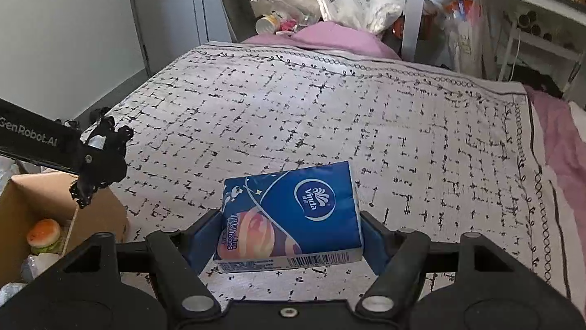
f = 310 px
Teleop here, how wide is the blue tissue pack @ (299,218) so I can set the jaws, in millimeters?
59 mm

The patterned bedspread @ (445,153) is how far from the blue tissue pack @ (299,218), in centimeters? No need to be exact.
Just about 32 cm.

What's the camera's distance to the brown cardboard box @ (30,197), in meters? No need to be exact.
Close to 0.28 m.

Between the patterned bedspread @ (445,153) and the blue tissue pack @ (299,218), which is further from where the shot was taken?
The patterned bedspread is further.

